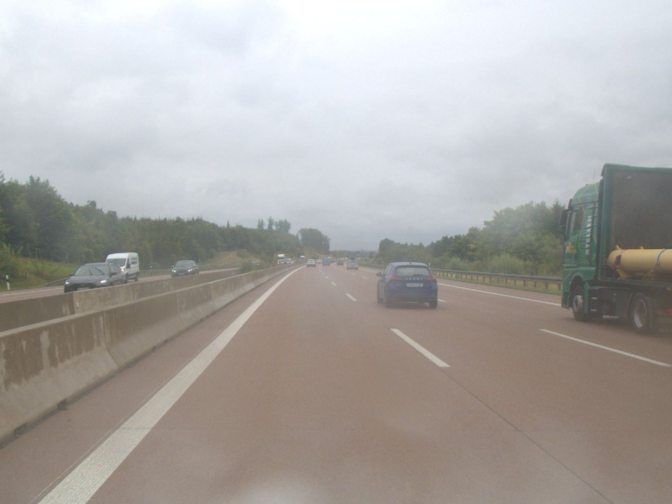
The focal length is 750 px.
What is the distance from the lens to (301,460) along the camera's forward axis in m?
5.90

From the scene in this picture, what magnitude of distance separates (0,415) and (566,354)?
942 centimetres

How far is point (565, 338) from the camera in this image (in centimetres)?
1537

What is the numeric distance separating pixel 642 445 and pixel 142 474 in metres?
4.12

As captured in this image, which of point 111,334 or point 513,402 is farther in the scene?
point 111,334

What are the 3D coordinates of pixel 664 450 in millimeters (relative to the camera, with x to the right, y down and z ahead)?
(2759, 1590, 6343)

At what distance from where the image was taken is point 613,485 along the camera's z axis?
17.0ft

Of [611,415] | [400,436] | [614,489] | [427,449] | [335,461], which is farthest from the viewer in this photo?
[611,415]

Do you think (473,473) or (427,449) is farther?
(427,449)

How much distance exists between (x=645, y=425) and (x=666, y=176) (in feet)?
39.3

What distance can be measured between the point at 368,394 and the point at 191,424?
244 centimetres

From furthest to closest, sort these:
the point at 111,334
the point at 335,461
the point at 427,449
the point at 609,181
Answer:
the point at 609,181, the point at 111,334, the point at 427,449, the point at 335,461

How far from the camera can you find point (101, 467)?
18.2 feet

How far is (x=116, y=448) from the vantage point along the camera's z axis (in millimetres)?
6083

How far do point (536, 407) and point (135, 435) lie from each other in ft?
13.9

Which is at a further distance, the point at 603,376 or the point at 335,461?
the point at 603,376

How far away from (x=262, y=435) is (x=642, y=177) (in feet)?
45.6

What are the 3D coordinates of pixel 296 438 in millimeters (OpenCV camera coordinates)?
(-354, 1572, 6583)

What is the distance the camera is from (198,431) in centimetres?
672

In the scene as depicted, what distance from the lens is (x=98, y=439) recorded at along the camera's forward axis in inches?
254

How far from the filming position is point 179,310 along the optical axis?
16.0 metres

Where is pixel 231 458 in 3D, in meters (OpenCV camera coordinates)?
(-0.82, 1.54, 5.83)

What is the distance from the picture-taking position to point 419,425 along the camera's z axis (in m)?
7.13
